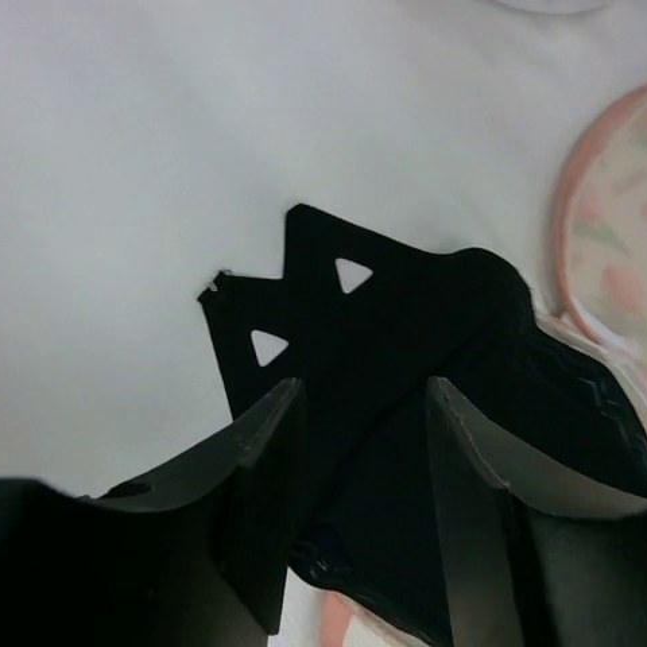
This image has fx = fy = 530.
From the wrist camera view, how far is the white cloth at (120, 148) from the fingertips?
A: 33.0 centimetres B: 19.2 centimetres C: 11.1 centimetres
B
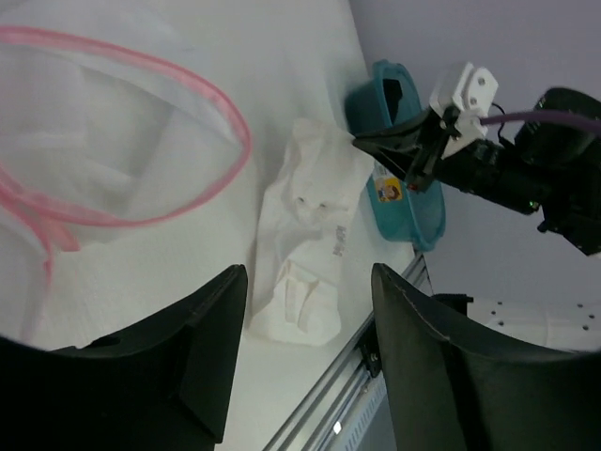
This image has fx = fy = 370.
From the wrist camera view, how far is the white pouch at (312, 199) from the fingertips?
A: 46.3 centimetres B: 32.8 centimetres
B
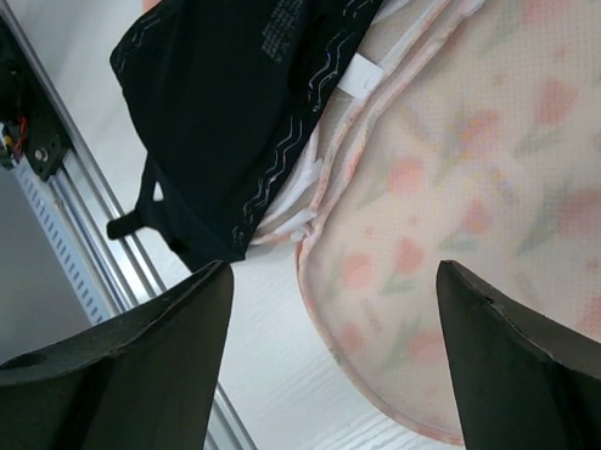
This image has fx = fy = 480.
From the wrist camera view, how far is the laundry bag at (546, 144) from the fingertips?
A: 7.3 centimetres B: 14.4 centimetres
B
